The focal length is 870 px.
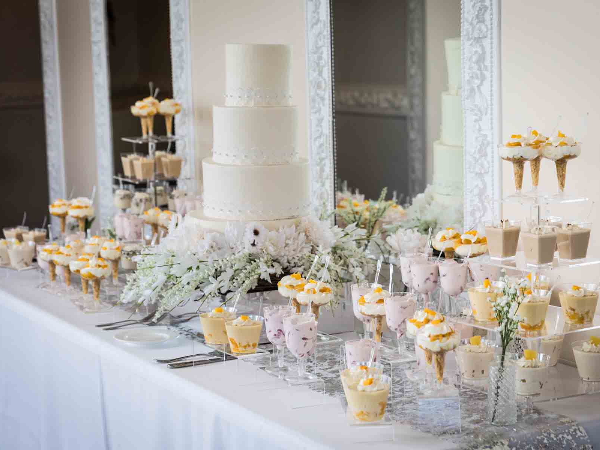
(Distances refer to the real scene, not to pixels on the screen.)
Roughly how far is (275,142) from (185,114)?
6.63ft

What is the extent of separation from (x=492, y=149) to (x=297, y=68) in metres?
1.39

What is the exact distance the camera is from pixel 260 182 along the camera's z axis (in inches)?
127

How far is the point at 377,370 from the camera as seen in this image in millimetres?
2216

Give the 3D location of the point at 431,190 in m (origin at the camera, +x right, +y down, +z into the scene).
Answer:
(0.51, -0.13, 3.35)

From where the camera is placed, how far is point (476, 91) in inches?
119

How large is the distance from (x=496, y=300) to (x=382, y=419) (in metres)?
0.49

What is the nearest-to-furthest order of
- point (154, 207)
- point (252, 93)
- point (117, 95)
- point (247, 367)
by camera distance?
point (247, 367), point (252, 93), point (154, 207), point (117, 95)

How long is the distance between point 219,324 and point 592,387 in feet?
3.76

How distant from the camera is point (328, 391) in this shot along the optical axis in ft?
8.18

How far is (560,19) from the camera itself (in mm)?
2715

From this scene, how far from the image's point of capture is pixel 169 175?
5031 mm

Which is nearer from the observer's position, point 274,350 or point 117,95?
point 274,350

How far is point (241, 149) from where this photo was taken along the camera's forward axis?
323 cm

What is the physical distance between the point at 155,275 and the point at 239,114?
2.15 ft

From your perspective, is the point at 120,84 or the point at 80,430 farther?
the point at 120,84

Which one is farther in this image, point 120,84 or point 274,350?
point 120,84

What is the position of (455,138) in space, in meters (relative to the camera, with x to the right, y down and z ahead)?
(0.57, -0.31, 3.17)

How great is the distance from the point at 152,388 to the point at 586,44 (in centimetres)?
172

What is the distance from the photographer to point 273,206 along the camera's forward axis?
3.26m

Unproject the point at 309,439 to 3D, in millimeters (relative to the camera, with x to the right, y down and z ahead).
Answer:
(24, 527, 2148)

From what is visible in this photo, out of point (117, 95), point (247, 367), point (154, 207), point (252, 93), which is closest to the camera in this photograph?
point (247, 367)

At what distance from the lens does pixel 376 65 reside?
358cm
